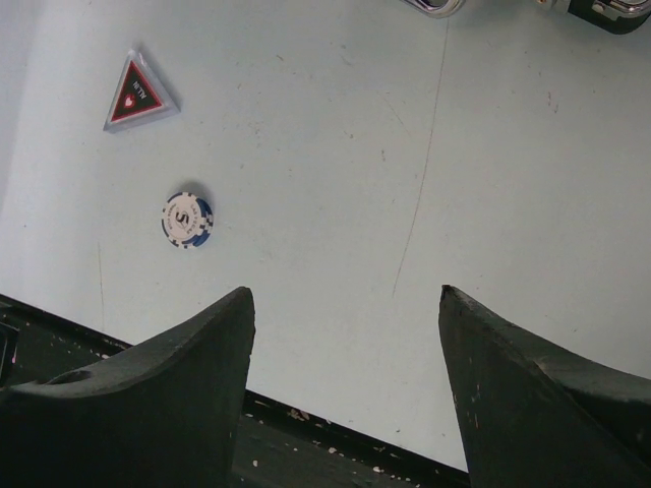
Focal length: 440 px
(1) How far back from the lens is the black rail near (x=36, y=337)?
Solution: 15.9in.
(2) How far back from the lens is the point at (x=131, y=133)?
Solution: 14.7in.
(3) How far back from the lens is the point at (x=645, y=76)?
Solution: 9.3in.
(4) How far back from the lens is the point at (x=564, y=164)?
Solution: 9.8in.
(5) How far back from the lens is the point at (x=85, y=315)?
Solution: 15.2in.
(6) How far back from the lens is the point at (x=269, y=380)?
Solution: 12.5in.
